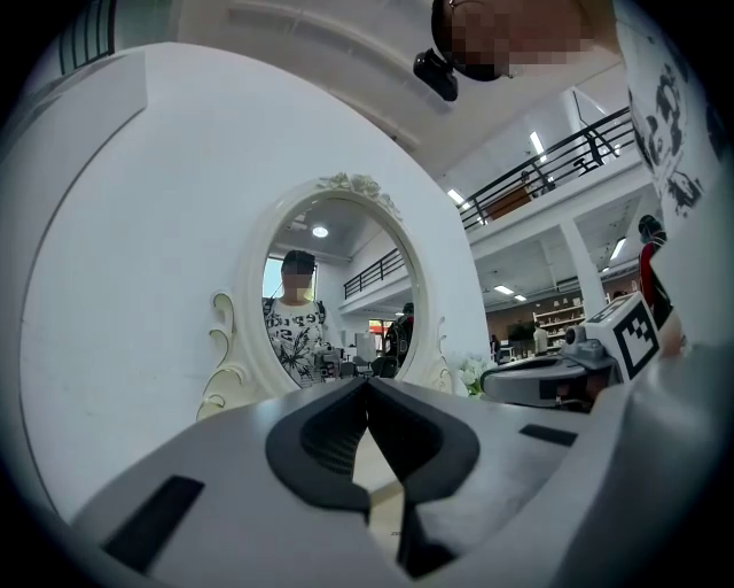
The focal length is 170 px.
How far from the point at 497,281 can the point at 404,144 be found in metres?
4.355

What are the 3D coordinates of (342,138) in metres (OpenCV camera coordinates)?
(-0.104, -0.645, 0.571)

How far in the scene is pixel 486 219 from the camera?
283.2 cm

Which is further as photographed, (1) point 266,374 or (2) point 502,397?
(1) point 266,374

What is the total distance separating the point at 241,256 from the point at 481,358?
0.722 m

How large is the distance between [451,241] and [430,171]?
465.8 cm

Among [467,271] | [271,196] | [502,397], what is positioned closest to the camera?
[502,397]

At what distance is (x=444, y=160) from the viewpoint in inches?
145.18

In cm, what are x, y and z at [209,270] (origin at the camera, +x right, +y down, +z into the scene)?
(-29.2, -4.4, 25.3)

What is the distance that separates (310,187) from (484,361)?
749 mm

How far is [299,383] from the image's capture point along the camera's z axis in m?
0.306

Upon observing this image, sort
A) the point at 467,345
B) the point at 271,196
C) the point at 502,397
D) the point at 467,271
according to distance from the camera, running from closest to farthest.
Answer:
the point at 502,397
the point at 271,196
the point at 467,345
the point at 467,271

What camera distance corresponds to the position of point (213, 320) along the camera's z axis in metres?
0.237

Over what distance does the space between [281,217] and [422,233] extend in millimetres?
537

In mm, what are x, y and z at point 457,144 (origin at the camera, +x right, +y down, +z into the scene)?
(2202, -3695, 3184)

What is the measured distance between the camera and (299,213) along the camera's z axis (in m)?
0.388

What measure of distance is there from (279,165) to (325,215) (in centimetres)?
19.2

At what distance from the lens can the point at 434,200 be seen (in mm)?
909

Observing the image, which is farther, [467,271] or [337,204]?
[467,271]

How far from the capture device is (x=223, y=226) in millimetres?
280

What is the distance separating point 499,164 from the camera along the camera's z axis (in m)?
3.357

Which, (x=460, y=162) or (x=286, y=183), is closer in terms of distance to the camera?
(x=286, y=183)

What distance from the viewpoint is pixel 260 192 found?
1.098ft
